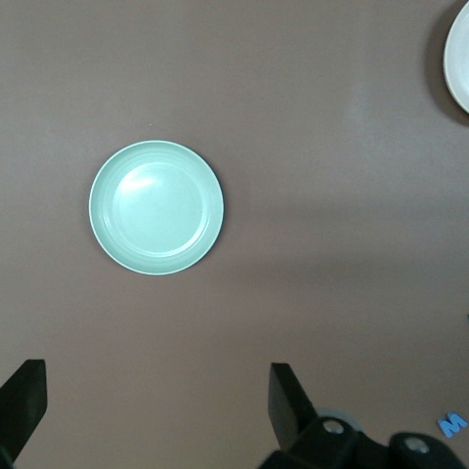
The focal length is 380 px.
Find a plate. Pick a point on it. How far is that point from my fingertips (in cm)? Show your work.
Where the fingertips would meet: at (159, 381), depth ≈ 16.4 cm
Plate: at (156, 197), depth ≈ 58.0 cm
Forward = object depth - fingertip depth = 58.0 - 16.4 = 41.6 cm
Right of the fingertips ≈ -2.9 cm
Down from the fingertips ≈ -12.5 cm
Distance = sqrt(forward^2 + right^2 + down^2) = sqrt(41.6^2 + (-2.9)^2 + (-12.5)^2) = 43.5 cm
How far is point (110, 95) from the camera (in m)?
0.563
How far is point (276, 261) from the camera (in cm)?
59.5
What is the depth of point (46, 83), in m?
0.563
